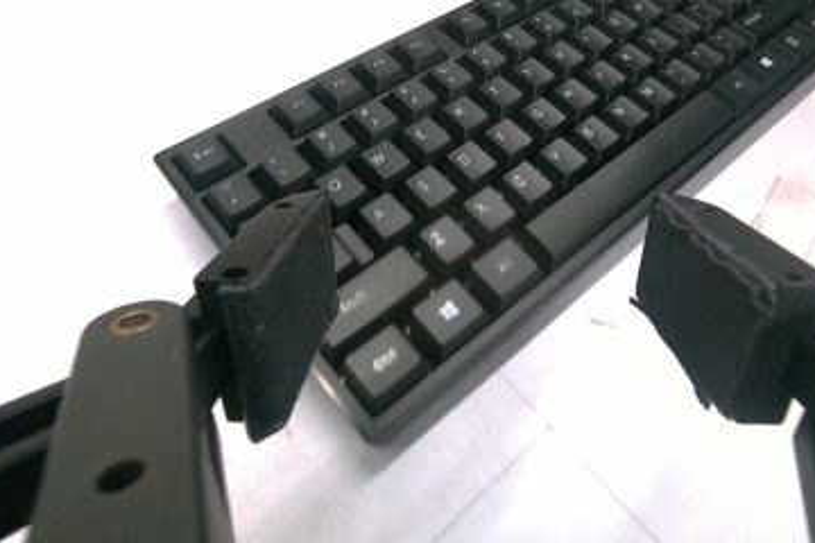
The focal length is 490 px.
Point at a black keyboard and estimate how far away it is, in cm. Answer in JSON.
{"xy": [492, 139], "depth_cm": 17.9}
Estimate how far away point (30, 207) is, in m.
0.176
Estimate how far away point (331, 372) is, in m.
0.138
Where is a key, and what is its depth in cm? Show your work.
Pixel: (385, 367)
Edges: (357, 390), (411, 346)
Span in pixels = √((411 - 357)² + (390 - 346)²) = 70 px
Actual span ≈ 1.9 cm
Depth = focal length × actual span / span in pixels = 490 × 1.9 / 70 = 13.3 cm
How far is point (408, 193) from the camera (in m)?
0.167
